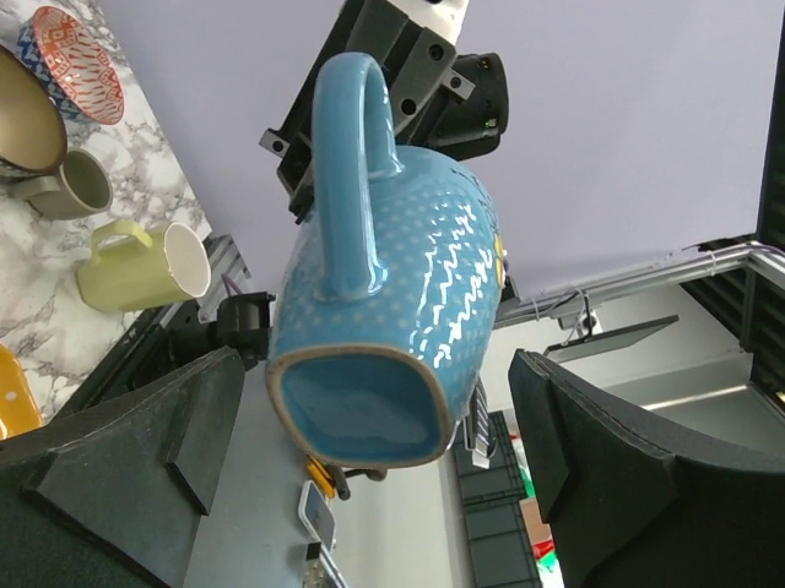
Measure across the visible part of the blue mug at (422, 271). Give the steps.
True span ≈ 7.0 cm
Opposite edges: (295, 249), (501, 286)
Span in pixels = √((501 − 295)² + (286 − 249)²) = 209 px
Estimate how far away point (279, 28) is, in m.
0.710
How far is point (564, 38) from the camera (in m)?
0.693
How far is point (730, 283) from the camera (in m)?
2.850
